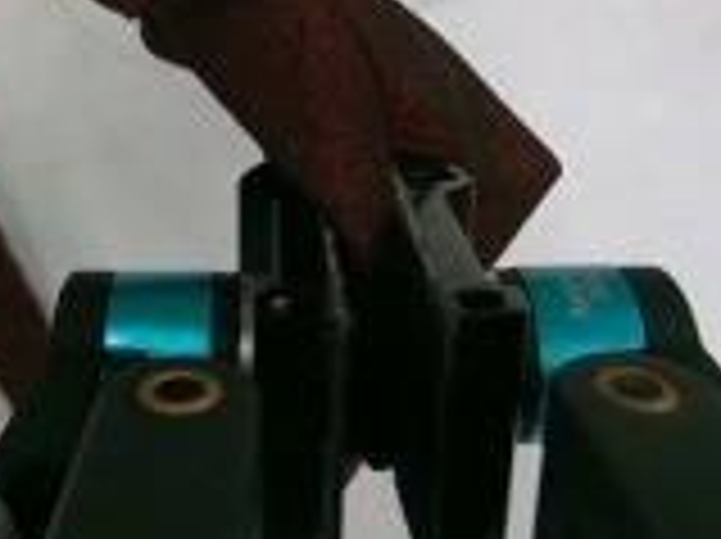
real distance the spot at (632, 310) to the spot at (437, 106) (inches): 1
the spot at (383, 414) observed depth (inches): 4
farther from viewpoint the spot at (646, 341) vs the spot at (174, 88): spot at (174, 88)
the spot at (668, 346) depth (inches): 3
